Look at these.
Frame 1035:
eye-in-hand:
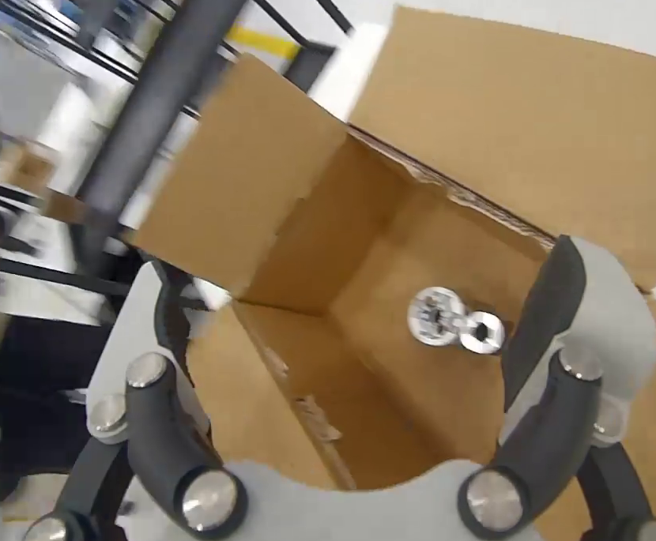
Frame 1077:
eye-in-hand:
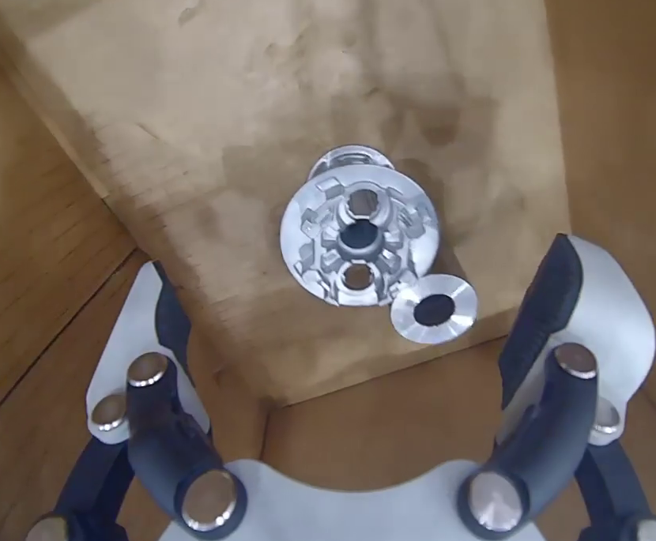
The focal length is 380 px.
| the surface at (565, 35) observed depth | 13.0 cm |
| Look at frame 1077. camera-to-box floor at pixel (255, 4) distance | 14.3 cm |
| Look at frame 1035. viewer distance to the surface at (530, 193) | 23.6 cm |
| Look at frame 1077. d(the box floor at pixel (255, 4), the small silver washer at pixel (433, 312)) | 14.9 cm |
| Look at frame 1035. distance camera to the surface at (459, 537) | 5.7 cm |
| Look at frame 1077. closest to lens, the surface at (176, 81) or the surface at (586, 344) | The surface at (586, 344) |
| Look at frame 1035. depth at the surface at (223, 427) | 38.4 cm |
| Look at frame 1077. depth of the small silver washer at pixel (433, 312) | 17.0 cm |
